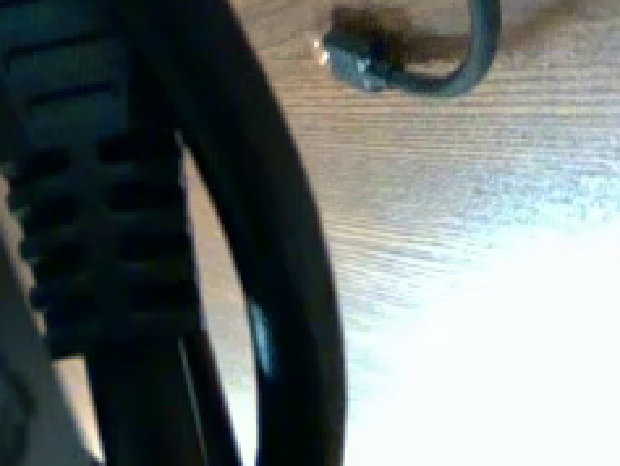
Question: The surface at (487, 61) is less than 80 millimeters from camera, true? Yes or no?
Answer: No

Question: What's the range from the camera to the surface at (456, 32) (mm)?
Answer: 213 millimeters

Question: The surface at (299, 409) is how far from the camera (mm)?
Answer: 71 millimeters

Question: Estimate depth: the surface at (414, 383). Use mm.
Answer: 279 millimeters

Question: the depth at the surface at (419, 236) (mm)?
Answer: 252 millimeters

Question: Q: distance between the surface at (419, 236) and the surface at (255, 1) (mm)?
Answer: 101 millimeters

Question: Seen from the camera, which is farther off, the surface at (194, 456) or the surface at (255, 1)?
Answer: The surface at (255, 1)

